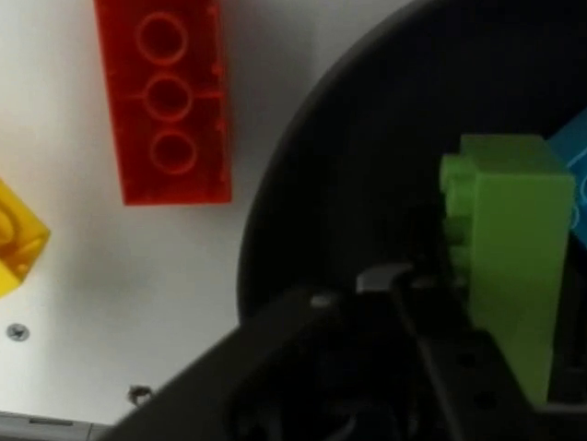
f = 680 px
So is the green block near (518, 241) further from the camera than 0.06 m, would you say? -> Yes
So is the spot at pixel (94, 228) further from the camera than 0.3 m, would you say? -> No
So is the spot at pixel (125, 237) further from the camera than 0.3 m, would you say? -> No
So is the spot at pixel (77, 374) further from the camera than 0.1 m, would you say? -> Yes
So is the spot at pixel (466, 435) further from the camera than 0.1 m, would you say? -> No
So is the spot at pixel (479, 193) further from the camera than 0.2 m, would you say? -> No
